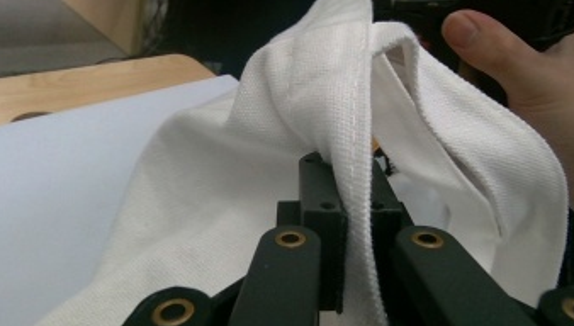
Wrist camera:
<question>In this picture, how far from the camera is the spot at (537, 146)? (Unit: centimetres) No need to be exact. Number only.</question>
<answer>12</answer>
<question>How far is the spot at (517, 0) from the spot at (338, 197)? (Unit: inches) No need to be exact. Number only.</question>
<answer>7</answer>
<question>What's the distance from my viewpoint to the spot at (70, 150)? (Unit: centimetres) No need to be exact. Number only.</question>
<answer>31</answer>
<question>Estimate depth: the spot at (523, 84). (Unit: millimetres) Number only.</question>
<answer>204</answer>
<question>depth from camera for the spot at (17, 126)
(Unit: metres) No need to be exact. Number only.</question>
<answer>0.31</answer>
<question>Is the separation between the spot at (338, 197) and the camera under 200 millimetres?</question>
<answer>Yes</answer>
